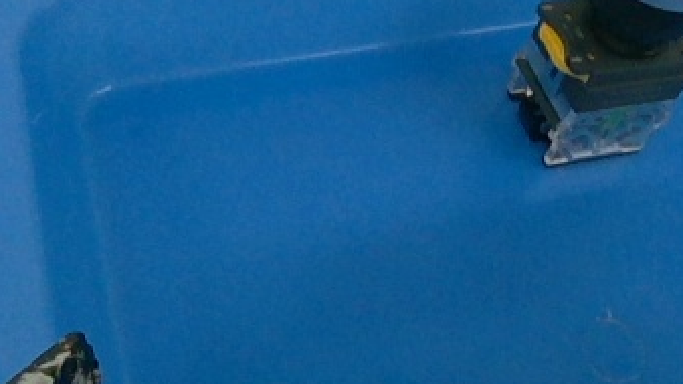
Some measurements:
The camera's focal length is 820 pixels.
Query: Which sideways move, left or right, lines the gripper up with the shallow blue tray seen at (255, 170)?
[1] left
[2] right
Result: 1
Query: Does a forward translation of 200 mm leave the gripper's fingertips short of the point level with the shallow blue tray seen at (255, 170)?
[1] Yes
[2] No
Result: 2
